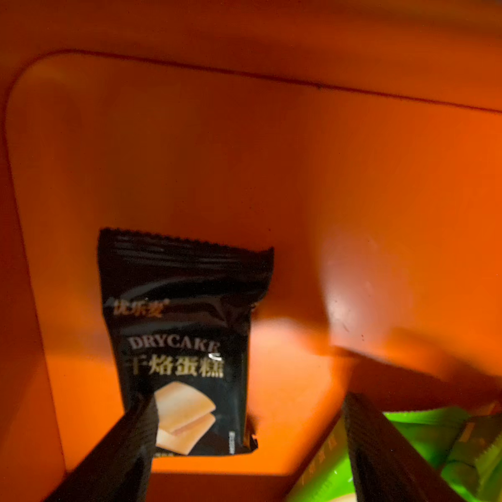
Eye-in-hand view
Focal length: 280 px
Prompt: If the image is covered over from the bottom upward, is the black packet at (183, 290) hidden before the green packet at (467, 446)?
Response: no

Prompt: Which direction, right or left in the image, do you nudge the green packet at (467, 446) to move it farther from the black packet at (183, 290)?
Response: right

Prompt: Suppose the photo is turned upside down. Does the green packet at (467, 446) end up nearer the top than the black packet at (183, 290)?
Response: yes

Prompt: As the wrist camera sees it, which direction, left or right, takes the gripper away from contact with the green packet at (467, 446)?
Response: left

